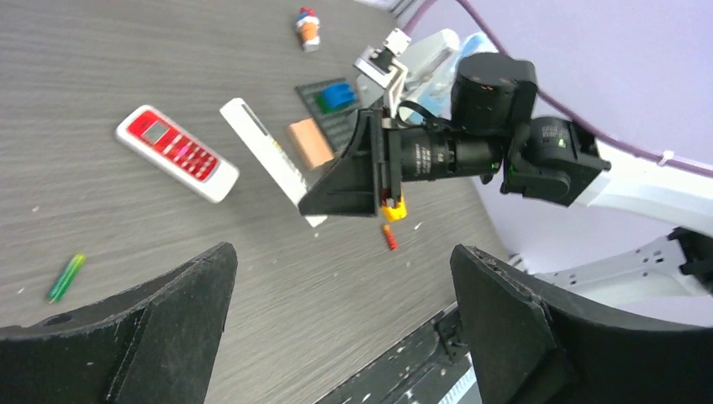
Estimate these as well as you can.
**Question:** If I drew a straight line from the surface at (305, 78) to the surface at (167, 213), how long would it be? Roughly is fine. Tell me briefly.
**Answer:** ~35cm

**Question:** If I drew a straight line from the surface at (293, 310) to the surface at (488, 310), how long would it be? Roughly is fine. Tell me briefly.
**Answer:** ~38cm

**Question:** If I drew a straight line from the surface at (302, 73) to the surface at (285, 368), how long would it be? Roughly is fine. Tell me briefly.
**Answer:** ~47cm

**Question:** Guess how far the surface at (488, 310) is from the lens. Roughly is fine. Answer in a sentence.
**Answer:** The depth is 11cm.

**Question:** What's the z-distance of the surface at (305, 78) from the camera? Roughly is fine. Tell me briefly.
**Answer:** Depth: 64cm.

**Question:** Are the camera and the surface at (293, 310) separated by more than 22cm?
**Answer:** yes

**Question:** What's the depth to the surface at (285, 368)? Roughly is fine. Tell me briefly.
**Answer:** Approximately 42cm.

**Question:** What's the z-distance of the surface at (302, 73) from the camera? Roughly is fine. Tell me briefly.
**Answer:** Approximately 63cm.

